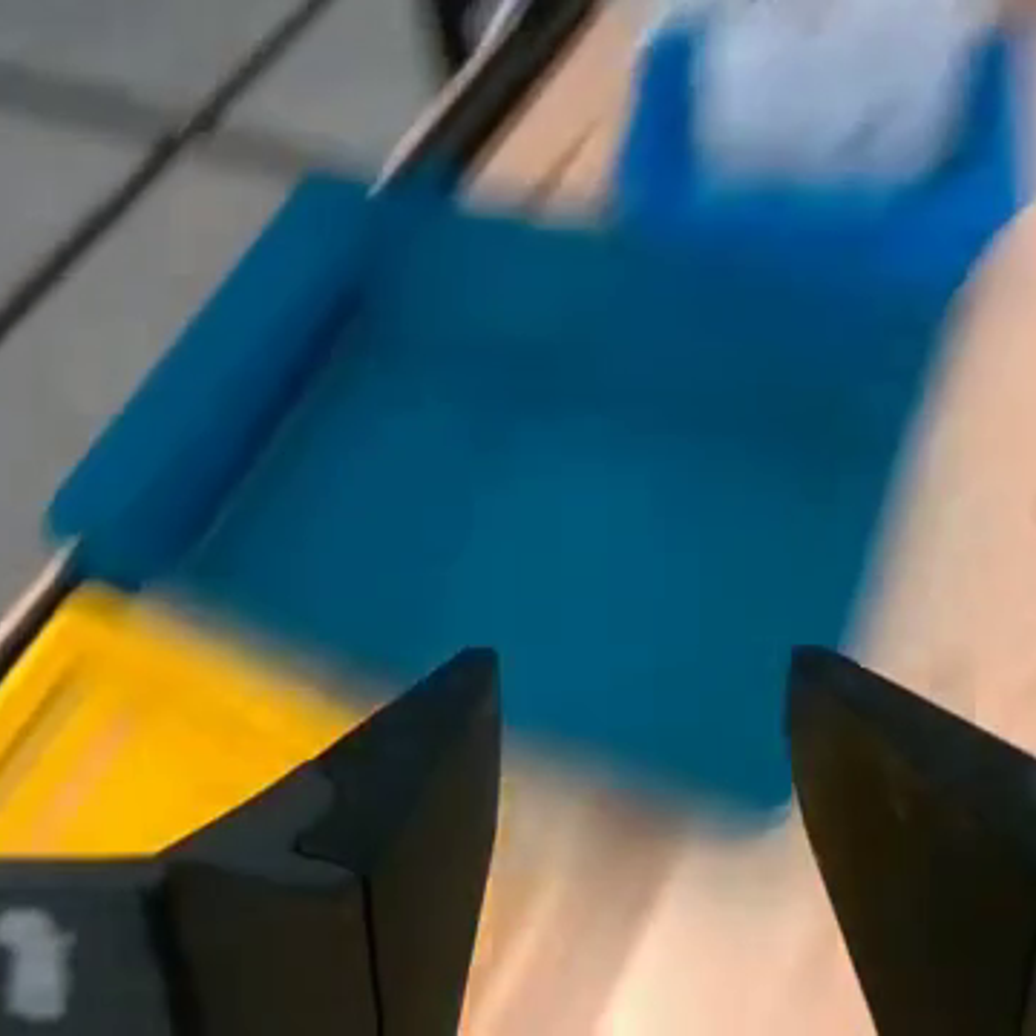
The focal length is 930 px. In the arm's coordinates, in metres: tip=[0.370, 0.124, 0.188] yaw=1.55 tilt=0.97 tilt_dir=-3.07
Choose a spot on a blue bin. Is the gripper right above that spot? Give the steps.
Blue bin: at (562, 493)
Where the gripper would land: (689, 977)
Gap right in the picture ≈ -0.035 m
Gap up in the picture ≈ 0.162 m
Picture right, in the arm's axes = (cos(yaw), sin(yaw)) = (cos(1.55), sin(1.55)) = (0.021, 1.000)
Picture up, in the arm's axes = (-sin(yaw), cos(yaw)) = (-1.000, 0.021)
Move = gap right × picture right + gap up × picture up = -0.035 × (0.021, 1.000) + 0.162 × (-1.000, 0.021) = (-0.163, -0.032) m
New position = tip + move = (0.370, 0.124) + (-0.163, -0.032) = (0.207, 0.092) m
Distance to move = √((-0.163)² + (-0.032)²) = 0.166 m
Lined up (within 0.02 m)? 0.166 ≥ 0.02, so no
